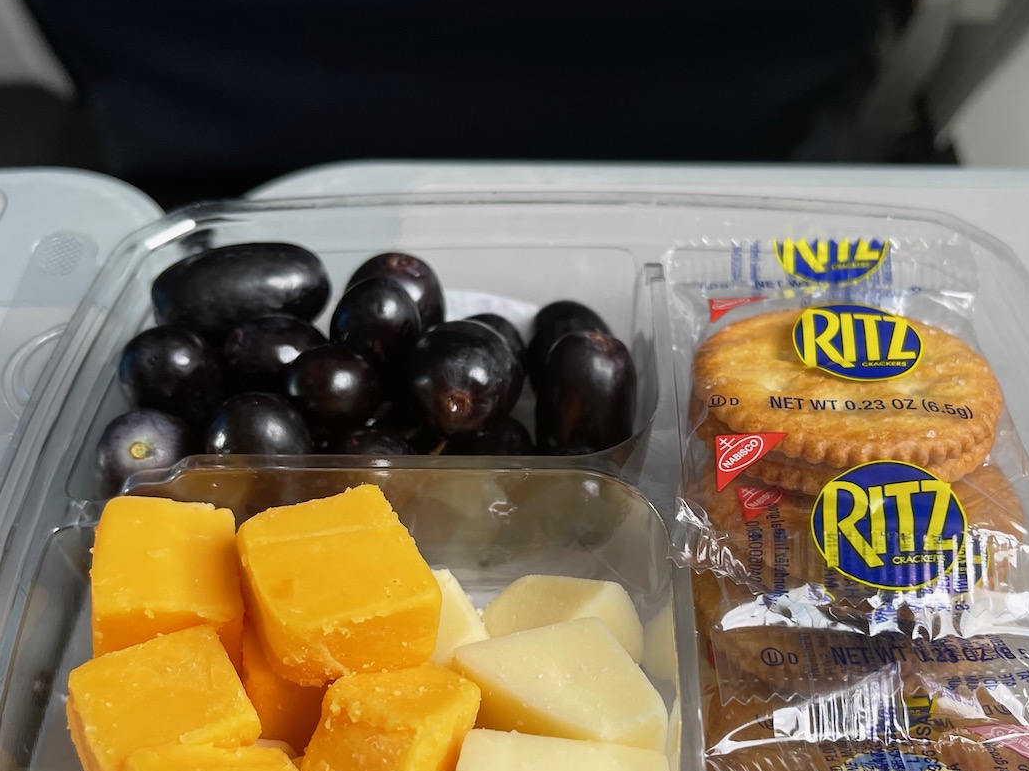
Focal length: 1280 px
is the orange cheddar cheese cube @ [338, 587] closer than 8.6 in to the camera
Yes.

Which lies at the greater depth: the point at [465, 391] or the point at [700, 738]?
The point at [465, 391] is the more distant one.

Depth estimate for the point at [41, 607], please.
The depth is 7.7 in.

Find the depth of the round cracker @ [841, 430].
Close to 7.6 in.

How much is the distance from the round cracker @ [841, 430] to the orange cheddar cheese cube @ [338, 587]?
It's about 3.1 in.

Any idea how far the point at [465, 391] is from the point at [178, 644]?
Somewhere around 2.4 in.

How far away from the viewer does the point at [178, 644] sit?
6.7 in.

